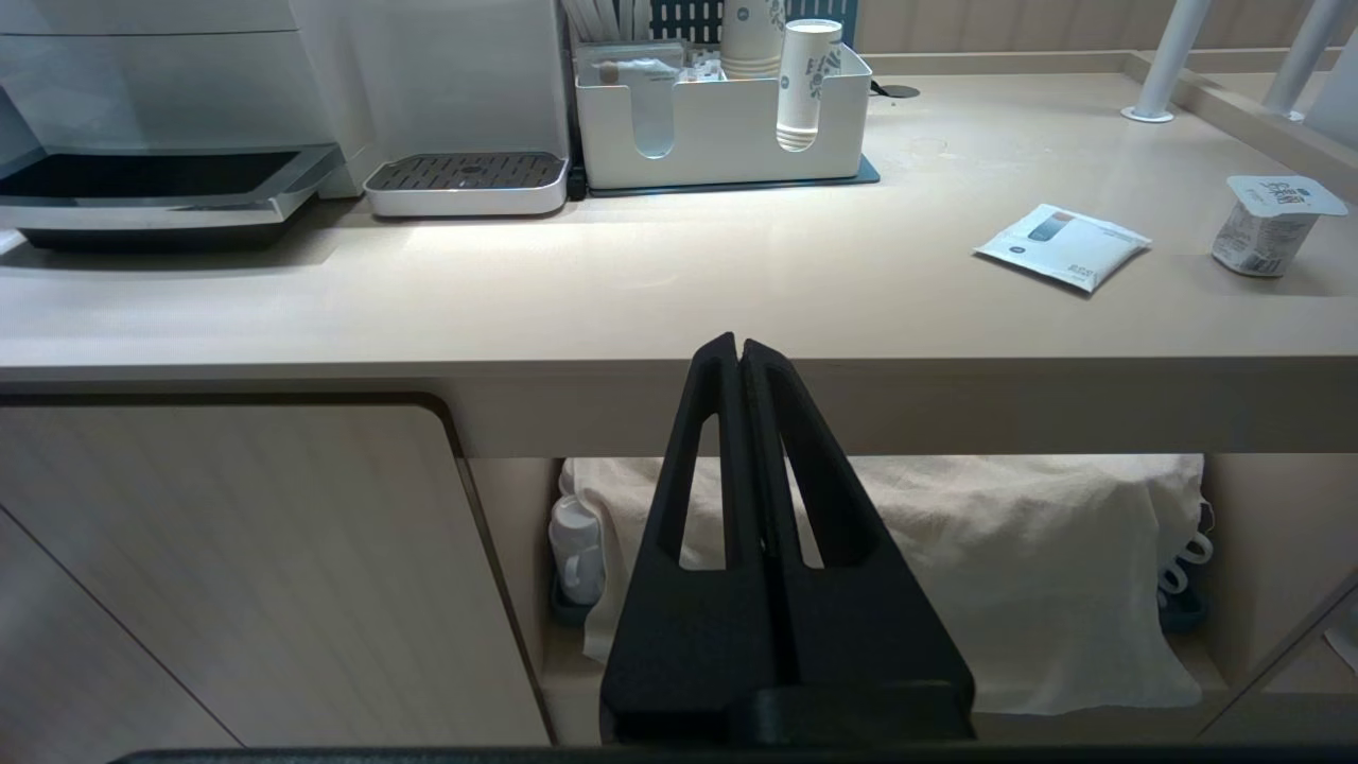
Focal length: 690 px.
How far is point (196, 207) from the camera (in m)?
0.56
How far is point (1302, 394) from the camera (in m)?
0.49
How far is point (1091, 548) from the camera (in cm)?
76.1
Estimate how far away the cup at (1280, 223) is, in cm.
51.4
